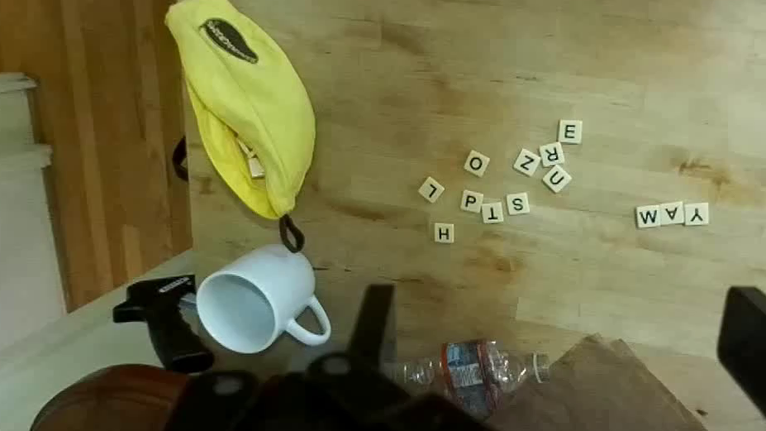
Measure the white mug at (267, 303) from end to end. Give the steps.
Physical size ≈ 11.0 cm
Opposite edges: (202, 325), (314, 288)
Apparent size = √((314 − 202)² + (325 − 288)²) = 118 px
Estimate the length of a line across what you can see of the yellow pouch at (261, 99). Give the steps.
Physical size ≈ 10.2 cm
Opposite edges: (197, 119), (303, 87)
Apparent size = √((303 − 197)² + (119 − 87)²) = 111 px
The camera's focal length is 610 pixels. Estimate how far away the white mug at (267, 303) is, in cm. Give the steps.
Distance = focal length × physical size / apparent size = 610 × 11.0 / 118 = 56.9 cm
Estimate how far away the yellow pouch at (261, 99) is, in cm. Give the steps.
Distance = focal length × physical size / apparent size = 610 × 10.2 / 111 = 56.1 cm
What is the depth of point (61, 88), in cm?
172.0
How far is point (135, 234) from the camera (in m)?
1.832
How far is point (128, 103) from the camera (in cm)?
167.5
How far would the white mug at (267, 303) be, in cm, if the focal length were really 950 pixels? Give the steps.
Distance = focal length × physical size / apparent size = 950 × 11.0 / 118 = 88.6 cm
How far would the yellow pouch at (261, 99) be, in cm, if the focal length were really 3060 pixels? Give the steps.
Distance = focal length × physical size / apparent size = 3060 × 10.2 / 111 = 281.2 cm
